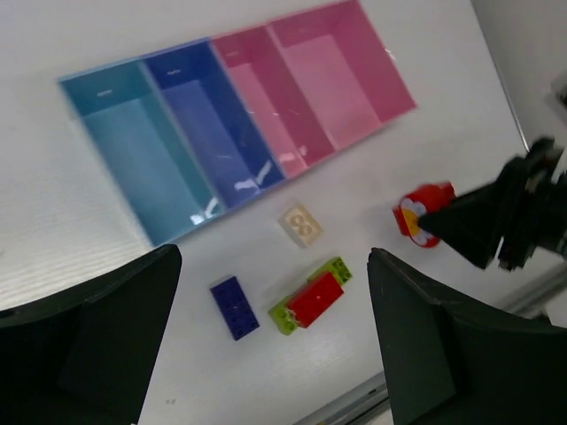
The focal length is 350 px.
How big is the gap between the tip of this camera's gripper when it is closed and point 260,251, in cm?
26.3

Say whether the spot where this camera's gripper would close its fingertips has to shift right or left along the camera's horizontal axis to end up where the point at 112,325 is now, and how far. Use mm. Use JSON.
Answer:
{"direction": "left", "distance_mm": 40}

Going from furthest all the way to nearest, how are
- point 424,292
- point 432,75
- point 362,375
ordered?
1. point 432,75
2. point 362,375
3. point 424,292

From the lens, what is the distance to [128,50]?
0.39 meters

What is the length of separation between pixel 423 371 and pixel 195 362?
0.32 metres

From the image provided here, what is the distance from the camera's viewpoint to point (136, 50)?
392 millimetres

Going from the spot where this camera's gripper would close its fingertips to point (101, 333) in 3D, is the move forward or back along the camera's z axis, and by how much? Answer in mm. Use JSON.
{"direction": "back", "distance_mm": 61}

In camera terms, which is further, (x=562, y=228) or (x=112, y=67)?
(x=112, y=67)

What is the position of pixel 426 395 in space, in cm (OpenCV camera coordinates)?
(3.6, 4.5, 8.6)

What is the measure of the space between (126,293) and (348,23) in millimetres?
487

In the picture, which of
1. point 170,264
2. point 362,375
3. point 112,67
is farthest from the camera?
point 362,375

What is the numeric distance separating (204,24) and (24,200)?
288 mm

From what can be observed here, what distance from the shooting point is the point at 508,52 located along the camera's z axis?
0.69 metres

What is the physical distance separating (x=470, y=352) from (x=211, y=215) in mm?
319

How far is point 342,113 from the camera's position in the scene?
1.599ft

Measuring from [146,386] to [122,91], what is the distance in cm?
32.1

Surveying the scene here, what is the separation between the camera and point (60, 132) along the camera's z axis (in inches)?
13.66

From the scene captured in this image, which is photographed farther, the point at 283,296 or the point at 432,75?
the point at 432,75

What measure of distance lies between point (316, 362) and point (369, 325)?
0.290 ft

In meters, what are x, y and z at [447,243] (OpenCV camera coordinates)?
(0.157, 0.026, 0.330)

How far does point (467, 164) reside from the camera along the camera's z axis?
22.83 inches

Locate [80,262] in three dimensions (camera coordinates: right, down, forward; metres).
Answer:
(-0.197, 0.045, 0.335)

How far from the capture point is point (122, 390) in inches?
3.93

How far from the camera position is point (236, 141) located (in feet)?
1.33

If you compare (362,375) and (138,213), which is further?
(362,375)

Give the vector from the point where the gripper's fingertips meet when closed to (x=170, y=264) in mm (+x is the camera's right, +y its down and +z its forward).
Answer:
(-39, 3, -11)

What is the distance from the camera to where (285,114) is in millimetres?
432
